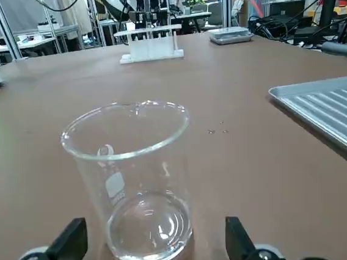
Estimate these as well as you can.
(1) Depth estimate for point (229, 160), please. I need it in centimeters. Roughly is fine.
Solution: 26 centimeters.
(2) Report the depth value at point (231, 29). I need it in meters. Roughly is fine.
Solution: 1.00 meters.
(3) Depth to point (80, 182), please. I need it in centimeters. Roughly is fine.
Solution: 26 centimeters.
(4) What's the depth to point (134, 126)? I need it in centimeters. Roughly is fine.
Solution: 18 centimeters.
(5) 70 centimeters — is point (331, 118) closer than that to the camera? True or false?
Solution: True.
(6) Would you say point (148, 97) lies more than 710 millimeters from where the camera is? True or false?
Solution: False.
